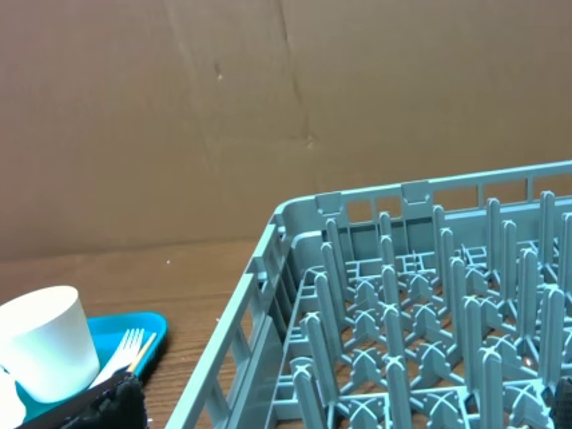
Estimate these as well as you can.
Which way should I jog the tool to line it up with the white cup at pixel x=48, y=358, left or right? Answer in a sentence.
The side of the gripper that the white cup at pixel x=48, y=358 is on is the left.
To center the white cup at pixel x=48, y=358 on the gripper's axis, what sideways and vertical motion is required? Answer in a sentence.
The alignment correction needed for the white cup at pixel x=48, y=358 in the gripper frame is 25.0 cm left and 16.7 cm down.
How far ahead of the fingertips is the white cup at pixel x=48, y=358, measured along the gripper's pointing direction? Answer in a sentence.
Counting only the direction the gripper points, the white cup at pixel x=48, y=358 is ahead of the jaw tips by 20.9 cm.
